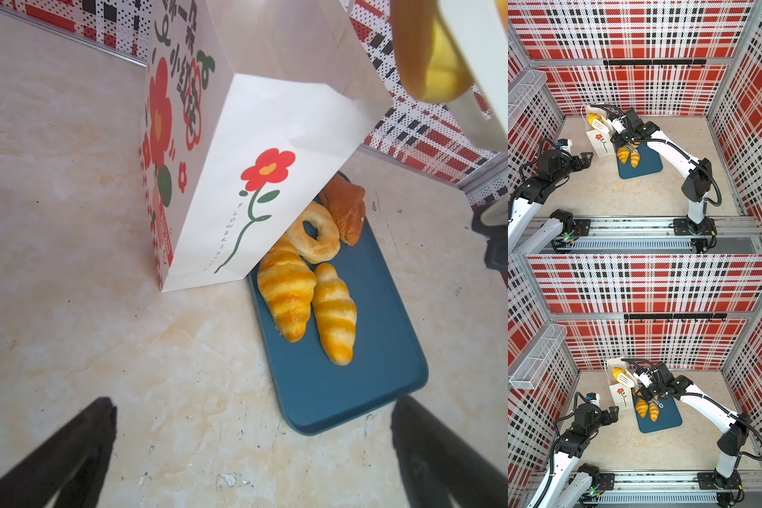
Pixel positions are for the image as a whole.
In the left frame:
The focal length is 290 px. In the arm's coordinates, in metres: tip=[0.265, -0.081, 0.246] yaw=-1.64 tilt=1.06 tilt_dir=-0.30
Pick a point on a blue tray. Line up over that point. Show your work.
Blue tray: pixel (368, 382)
Going straight down, the gripper lands at: (159, 432)
Gap right in the image ≈ 0.276 m
Gap up in the image ≈ 0.057 m
Image right, in the arm's axes = (cos(yaw), sin(yaw)) = (cos(-1.64), sin(-1.64)) = (-0.069, -0.998)
Image up, in the arm's axes = (-sin(yaw), cos(yaw)) = (0.998, -0.069)
Move = gap right · image right + gap up · image up = 0.276 · (-0.069, -0.998) + 0.057 · (0.998, -0.069) = (0.038, -0.279) m
Goal = tip + move = (0.265, -0.081) + (0.038, -0.279) = (0.303, -0.360) m
Length of the move = √(0.038² + (-0.279)²) = 0.282 m
Already lined up (within 0.02 m)? 0.282 ≥ 0.02, so no
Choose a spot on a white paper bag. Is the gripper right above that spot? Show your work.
White paper bag: pixel (254, 176)
Going straight down, the gripper lands at: (159, 432)
Gap right in the image ≈ 0.017 m
Gap up in the image ≈ 0.141 m
Image right, in the arm's axes = (cos(yaw), sin(yaw)) = (cos(-1.64), sin(-1.64)) = (-0.069, -0.998)
Image up, in the arm's axes = (-sin(yaw), cos(yaw)) = (0.998, -0.069)
Move = gap right · image right + gap up · image up = 0.017 · (-0.069, -0.998) + 0.141 · (0.998, -0.069) = (0.140, -0.027) m
Goal = tip + move = (0.265, -0.081) + (0.140, -0.027) = (0.405, -0.108) m
Length of the move = √(0.140² + (-0.027)²) = 0.143 m
Lined up (within 0.02 m)? 0.143 ≥ 0.02, so no
